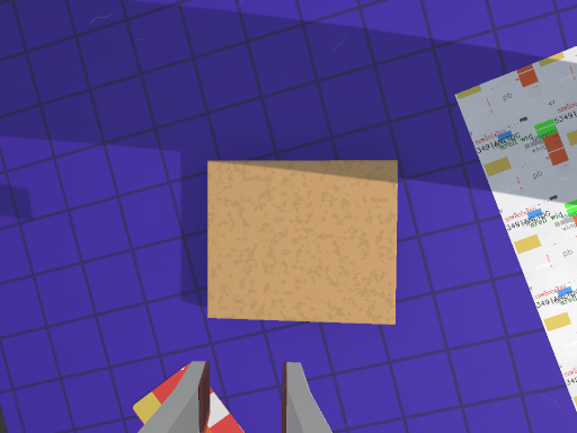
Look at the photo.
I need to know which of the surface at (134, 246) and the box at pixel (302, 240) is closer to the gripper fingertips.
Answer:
The box at pixel (302, 240)
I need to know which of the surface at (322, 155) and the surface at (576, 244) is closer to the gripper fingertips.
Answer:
The surface at (322, 155)
